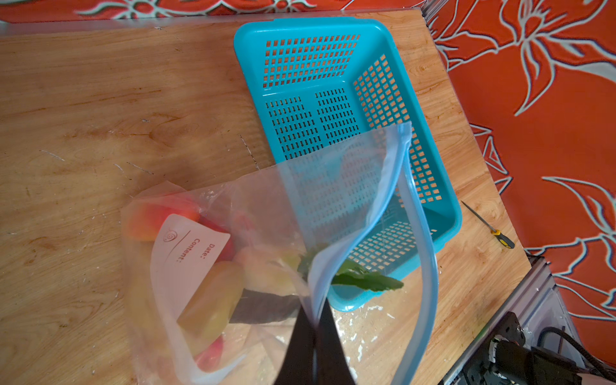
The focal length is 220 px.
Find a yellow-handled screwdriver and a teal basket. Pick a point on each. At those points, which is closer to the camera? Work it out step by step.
Yellow-handled screwdriver: at (499, 235), depth ≈ 52.8 cm
Teal basket: at (330, 87), depth ≈ 42.6 cm
Comparison: 42.6 < 52.8
Answer: teal basket
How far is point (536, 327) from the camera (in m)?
0.532
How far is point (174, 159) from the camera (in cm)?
30.6
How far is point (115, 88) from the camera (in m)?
0.296
